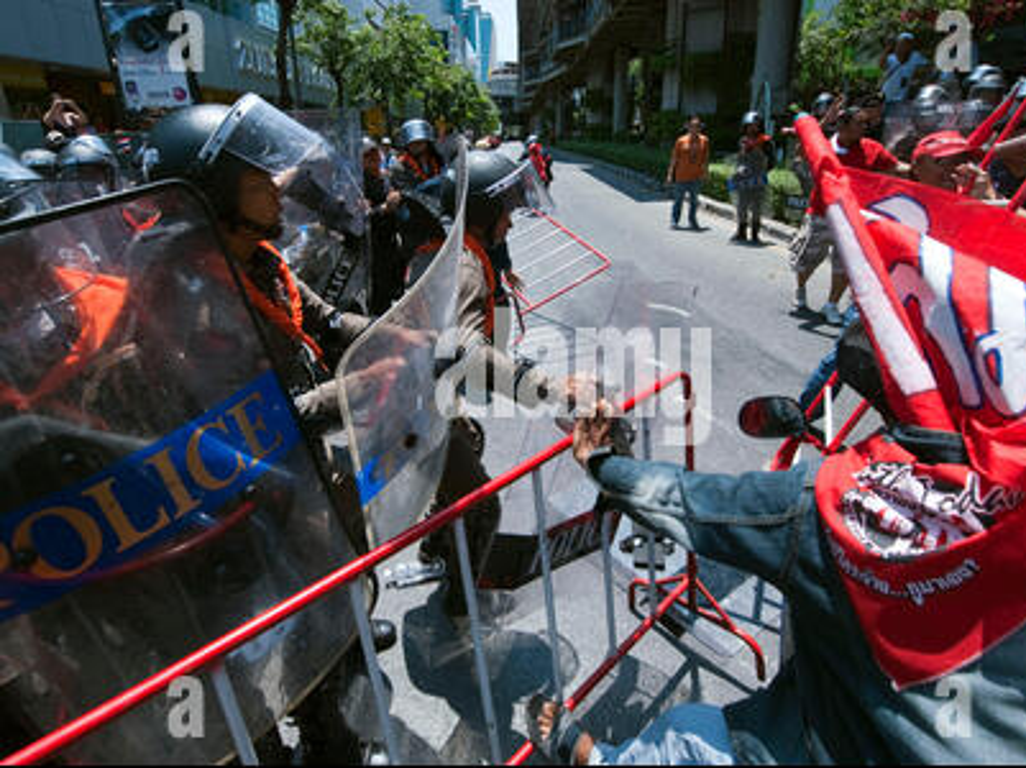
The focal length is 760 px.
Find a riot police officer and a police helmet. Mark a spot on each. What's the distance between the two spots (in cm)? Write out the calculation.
Riot police officer: at (280, 305), depth ≈ 218.3 cm
Police helmet: at (495, 190), depth ≈ 233.7 cm
Offset in the image plane ≈ 70.7 cm
Depth offset = 233.7 − 218.3 = 15.4 cm
Straight-line distance = √(offset in the image plane² + depth offset²) = √(70.7² + 15.4²) = 72.4 cm
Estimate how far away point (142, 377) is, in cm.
129.6
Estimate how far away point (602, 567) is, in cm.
273.3
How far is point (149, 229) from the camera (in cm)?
129.5
